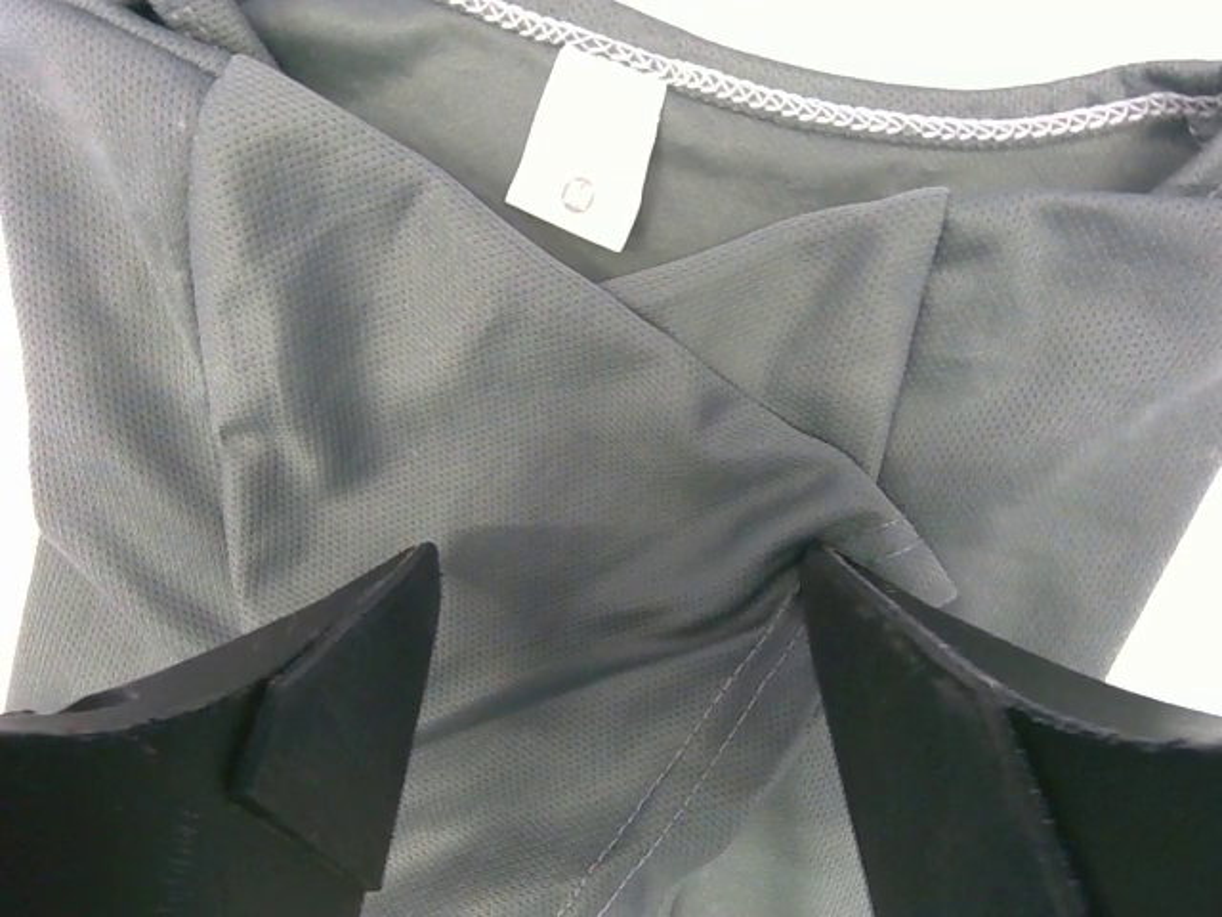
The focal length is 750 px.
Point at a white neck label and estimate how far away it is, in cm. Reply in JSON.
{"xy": [587, 172], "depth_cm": 13.9}
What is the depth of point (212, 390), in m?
0.149
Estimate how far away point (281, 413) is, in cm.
15.3
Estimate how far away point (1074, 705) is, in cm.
6.9
